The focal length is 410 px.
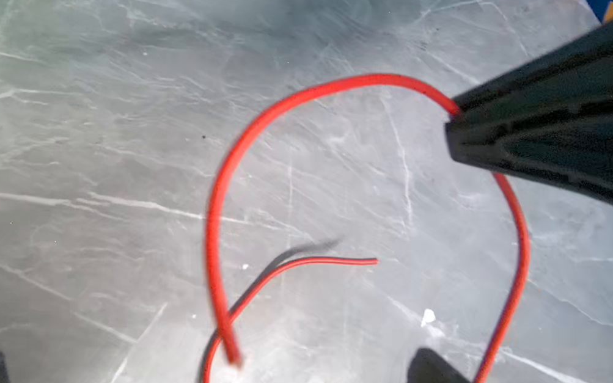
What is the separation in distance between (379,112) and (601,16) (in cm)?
48.2

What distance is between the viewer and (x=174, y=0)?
227 mm

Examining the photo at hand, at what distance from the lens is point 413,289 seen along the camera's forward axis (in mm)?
280

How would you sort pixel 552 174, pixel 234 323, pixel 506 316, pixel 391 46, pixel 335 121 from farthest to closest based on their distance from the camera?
pixel 391 46
pixel 506 316
pixel 335 121
pixel 234 323
pixel 552 174

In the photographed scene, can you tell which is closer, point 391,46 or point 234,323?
point 234,323

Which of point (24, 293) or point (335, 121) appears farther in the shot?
point (335, 121)

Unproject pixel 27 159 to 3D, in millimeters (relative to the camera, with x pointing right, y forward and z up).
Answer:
(-126, 164, 13)

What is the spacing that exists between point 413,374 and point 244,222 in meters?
0.128

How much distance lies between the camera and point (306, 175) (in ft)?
0.834

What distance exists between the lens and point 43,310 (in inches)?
6.20

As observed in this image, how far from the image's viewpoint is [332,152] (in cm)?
27.0

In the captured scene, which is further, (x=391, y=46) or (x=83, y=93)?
(x=391, y=46)

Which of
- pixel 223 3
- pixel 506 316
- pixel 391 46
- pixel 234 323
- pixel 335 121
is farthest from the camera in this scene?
pixel 391 46

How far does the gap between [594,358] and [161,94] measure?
35.6cm

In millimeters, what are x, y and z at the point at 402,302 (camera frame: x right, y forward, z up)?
(53, 273, -60)

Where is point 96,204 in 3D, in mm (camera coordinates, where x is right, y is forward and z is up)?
(-99, 178, -7)

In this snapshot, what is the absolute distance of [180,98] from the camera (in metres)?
0.216

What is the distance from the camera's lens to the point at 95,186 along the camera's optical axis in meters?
0.179

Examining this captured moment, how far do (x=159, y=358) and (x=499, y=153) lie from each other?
153 millimetres

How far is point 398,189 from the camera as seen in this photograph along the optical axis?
296 mm

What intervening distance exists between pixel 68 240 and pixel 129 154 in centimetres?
4.8

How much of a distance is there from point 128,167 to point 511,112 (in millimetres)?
157

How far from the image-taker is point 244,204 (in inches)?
8.83
